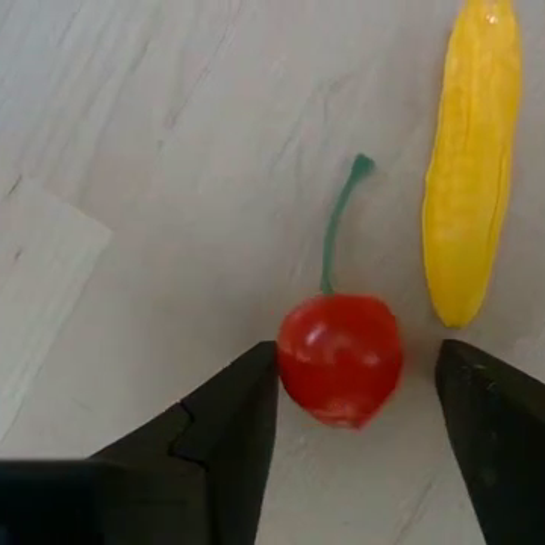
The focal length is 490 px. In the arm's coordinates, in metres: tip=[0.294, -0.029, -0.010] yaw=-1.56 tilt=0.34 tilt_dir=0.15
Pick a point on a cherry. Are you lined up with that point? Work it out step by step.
Cherry: at (339, 347)
Where the gripper would land: (347, 362)
Offset right in the picture ≈ -0.002 m
Offset up in the picture ≈ 0.007 m
Picture right, in the arm's axes = (cos(yaw), sin(yaw)) = (cos(-1.56), sin(-1.56)) = (0.011, -1.000)
Picture up, in the arm's axes = (-sin(yaw), cos(yaw)) = (1.000, 0.011)
Move = offset right × picture right + offset up × picture up = -0.002 × (0.011, -1.000) + 0.007 × (1.000, 0.011) = (0.007, 0.002) m
Target = tip + move = (0.294, -0.029) + (0.007, 0.002) = (0.301, -0.027) m
Length of the move = √(0.007² + 0.002²) = 0.007 m
Lined up (within 0.02 m)? 0.007 < 0.02, so yes
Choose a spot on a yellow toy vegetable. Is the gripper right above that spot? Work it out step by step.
Yellow toy vegetable: at (468, 176)
Where the gripper would land: (347, 362)
Offset right in the picture ≈ 0.023 m
Offset up in the picture ≈ 0.039 m
Picture right, in the arm's axes = (cos(yaw), sin(yaw)) = (cos(-1.56), sin(-1.56)) = (0.011, -1.000)
Picture up, in the arm's axes = (-sin(yaw), cos(yaw)) = (1.000, 0.011)
Move = offset right × picture right + offset up × picture up = 0.023 × (0.011, -1.000) + 0.039 × (1.000, 0.011) = (0.039, -0.023) m
Target = tip + move = (0.294, -0.029) + (0.039, -0.023) = (0.333, -0.052) m
Length of the move = √(0.039² + (-0.023)²) = 0.045 m
Lined up (within 0.02 m)? 0.045 ≥ 0.02, so no
